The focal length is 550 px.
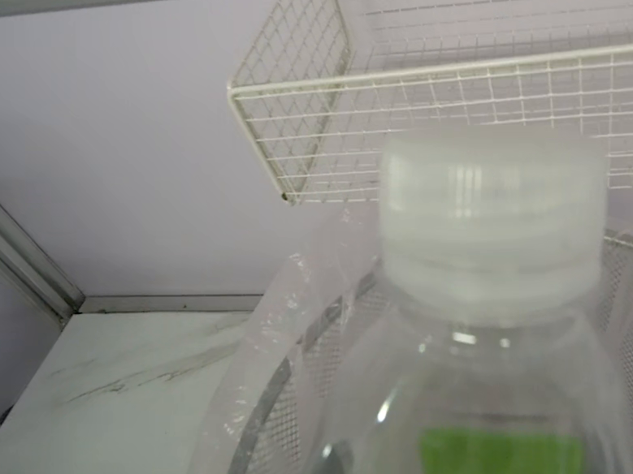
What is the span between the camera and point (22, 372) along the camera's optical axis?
0.804 meters

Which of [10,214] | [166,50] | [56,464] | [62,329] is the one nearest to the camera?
[166,50]

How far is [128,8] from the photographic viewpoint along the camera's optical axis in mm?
476

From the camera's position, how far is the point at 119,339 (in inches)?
29.67

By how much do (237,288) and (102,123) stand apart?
247 millimetres

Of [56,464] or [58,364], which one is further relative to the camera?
[58,364]

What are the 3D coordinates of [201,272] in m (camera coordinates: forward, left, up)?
(0.736, 0.128, -0.035)

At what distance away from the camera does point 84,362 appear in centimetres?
75.0

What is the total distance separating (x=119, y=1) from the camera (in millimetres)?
474

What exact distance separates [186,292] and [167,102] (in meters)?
0.295

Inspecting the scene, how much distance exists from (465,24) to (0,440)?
2.104 feet

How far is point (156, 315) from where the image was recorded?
2.485 feet

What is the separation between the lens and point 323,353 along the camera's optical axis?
0.978ft

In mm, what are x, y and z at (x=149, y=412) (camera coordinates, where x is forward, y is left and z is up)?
(669, 162, -166)

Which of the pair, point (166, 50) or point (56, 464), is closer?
point (166, 50)

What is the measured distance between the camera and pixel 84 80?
21.75 inches

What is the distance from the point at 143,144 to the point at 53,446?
1.032 feet

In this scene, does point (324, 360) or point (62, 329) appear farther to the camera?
point (62, 329)

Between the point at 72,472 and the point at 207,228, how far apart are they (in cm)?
25.2

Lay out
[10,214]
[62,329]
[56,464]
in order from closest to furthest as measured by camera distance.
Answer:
[56,464] < [10,214] < [62,329]

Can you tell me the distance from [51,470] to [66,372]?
0.356 feet

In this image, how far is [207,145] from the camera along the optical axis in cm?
57.0

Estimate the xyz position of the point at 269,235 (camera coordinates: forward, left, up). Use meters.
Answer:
(0.647, 0.045, 0.005)
